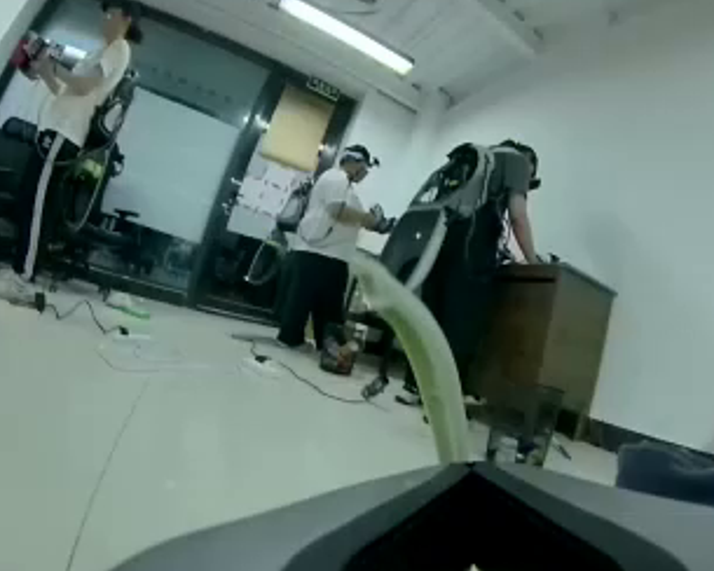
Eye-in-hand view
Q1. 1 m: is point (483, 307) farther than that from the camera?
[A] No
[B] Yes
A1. [B] Yes

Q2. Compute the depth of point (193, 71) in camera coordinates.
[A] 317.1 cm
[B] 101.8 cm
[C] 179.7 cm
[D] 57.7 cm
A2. [A] 317.1 cm

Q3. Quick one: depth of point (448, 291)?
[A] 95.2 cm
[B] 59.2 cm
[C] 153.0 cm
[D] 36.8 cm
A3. [C] 153.0 cm

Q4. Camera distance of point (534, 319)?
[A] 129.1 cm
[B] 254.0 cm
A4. [A] 129.1 cm

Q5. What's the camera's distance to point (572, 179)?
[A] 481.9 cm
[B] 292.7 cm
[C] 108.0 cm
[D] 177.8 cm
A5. [D] 177.8 cm

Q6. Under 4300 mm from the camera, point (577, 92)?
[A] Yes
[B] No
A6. [A] Yes

